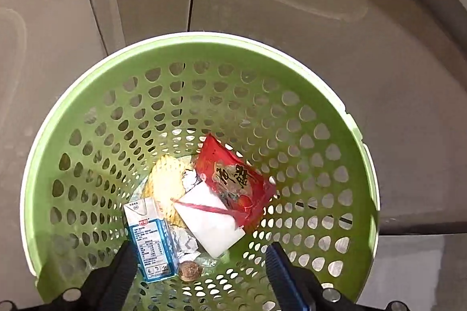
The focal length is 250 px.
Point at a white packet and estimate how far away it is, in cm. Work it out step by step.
Position in the image: (209, 223)
Edge pixels: (187, 191), (229, 247)
Span in the image = √((229 − 187)² + (247 − 191)²) = 70 px
Real span ≈ 10.0 cm
Depth = focal length × real span ÷ span in the image = 250 × 10.0 ÷ 70 = 35.7 cm
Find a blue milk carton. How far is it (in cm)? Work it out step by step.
Position in the image: (151, 243)
Edge pixels: (140, 199), (164, 279)
Span in the image = √((164 − 140)² + (279 − 199)²) = 84 px
Real span ≈ 10.7 cm
Depth = focal length × real span ÷ span in the image = 250 × 10.7 ÷ 84 = 31.8 cm
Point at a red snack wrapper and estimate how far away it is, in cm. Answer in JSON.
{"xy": [233, 177], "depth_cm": 32.3}
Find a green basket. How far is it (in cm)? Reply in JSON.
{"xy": [337, 103], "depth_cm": 16.7}
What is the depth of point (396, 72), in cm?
15.6
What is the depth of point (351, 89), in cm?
21.1
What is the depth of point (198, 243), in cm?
35.5
